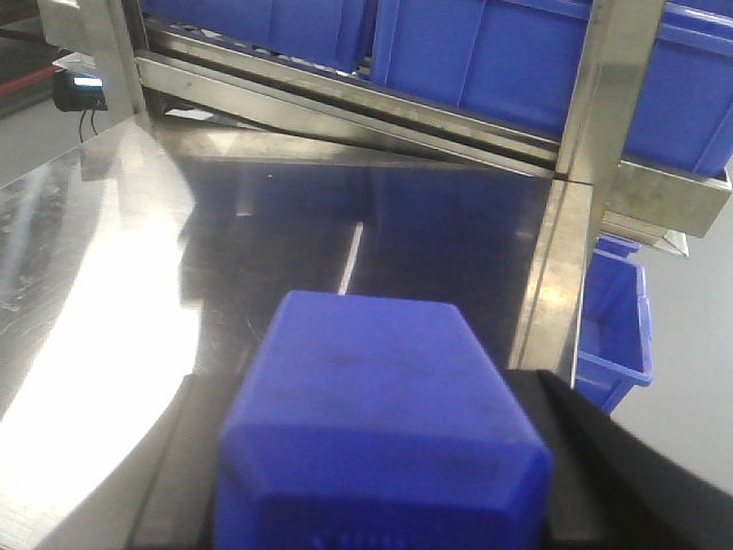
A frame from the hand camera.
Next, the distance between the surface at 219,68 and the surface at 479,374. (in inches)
30.1 inches.

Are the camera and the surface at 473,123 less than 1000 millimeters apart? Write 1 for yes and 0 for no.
1

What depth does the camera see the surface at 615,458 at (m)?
0.079 meters.

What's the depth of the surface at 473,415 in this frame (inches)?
3.0 inches.

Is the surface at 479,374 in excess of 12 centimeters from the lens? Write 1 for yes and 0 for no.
0

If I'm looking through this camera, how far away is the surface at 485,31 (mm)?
653 millimeters.

